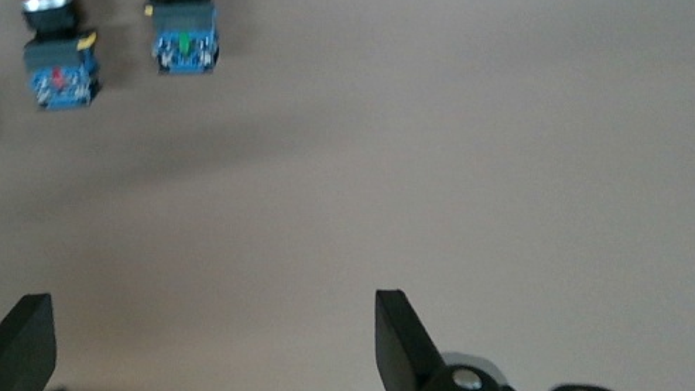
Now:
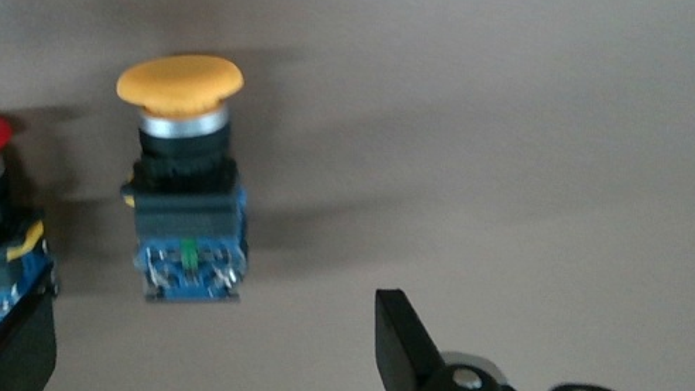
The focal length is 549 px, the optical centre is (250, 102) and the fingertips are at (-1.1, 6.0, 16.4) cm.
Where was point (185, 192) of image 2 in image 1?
[182, 2]
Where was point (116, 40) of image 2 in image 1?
out of view
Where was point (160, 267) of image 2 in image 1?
[167, 52]
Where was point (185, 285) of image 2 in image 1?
[181, 64]
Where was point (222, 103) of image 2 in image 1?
out of view
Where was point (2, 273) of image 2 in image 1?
[74, 57]
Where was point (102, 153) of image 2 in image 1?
out of view
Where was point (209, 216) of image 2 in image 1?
[196, 17]
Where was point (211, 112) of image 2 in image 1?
out of view
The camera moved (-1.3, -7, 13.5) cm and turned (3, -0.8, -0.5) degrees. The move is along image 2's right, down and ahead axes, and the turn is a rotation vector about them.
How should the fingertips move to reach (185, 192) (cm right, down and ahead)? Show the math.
Same point in image 1: (182, 2)
Lens distortion: small
Without the rotation = (182, 2) rotated by (-3, 0.8, 0.5) degrees = (191, 31)
Parallax in y = 31 - 192 = -161 px
Pixels from centre = 31 - 102 = -71 px
Depth = (focal length · move down - pixels from centre · move ahead) / parallax = (549 · (-7) - (-71) · 13.5) / (-161) = (-3843 - (-958.5)) / (-161) = -2884.5 / (-161) = 17.9 cm
Right of the camera = (x - centre x) · depth / focal length = (185 - 250) · 17.9 / 549 = -2.1 cm
Down from the camera = (y - centre y) · depth / focal length = (192 - 102) · 17.9 / 549 = 2.9 cm
From the fingertips = (right, down, depth) - fingertips = (-2.1, 2.9, 17.9) - (-1.1, 6.0, 16.4) = (-1.0, -3.1, 1.5) cm
Would the fingertips close on that exact spot? no
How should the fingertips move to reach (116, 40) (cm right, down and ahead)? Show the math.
Same point in image 1: out of view, so can't triangulate
Depth ≈ 19.3 cm
Right of the camera = (x - centre x) · depth / focal length = (116 - 250) · 19.3 / 549 = -4.7 cm
Down from the camera = (y - centre y) · depth / focal length = (40 - 102) · 19.3 / 549 = -2.2 cm
From the fingertips = (right, down, depth) - fingertips = (-4.7, -2.2, 19.3) - (-1.1, 6.0, 16.4) = (-3.6, -8.2, 2.9) cm
Would the fingertips close on that exact spot? no
